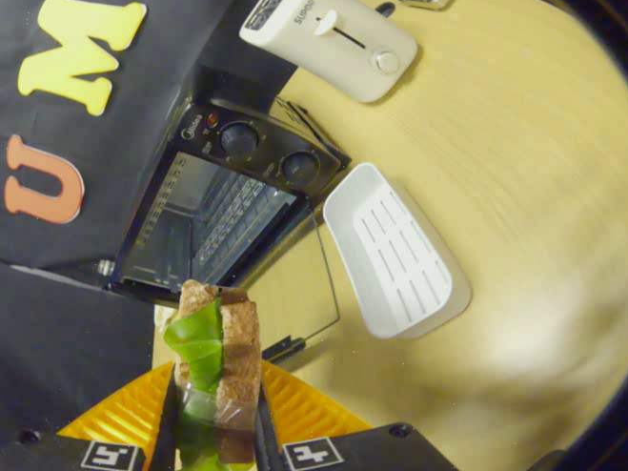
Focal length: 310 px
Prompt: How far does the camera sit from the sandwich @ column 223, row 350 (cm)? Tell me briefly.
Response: In camera coordinates, the sandwich @ column 223, row 350 has a depth of 10.3 cm.

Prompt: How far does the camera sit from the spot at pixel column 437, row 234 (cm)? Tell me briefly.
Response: In camera coordinates, the spot at pixel column 437, row 234 has a depth of 24.2 cm.

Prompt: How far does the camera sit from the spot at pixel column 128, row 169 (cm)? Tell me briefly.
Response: In camera coordinates, the spot at pixel column 128, row 169 has a depth of 65.4 cm.

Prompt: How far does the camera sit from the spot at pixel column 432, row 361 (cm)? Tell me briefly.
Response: In camera coordinates, the spot at pixel column 432, row 361 has a depth of 20.0 cm.

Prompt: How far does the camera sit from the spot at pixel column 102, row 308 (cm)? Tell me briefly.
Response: In camera coordinates, the spot at pixel column 102, row 308 has a depth of 87.6 cm.

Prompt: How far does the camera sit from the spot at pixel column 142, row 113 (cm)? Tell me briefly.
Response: In camera coordinates, the spot at pixel column 142, row 113 has a depth of 57.9 cm.

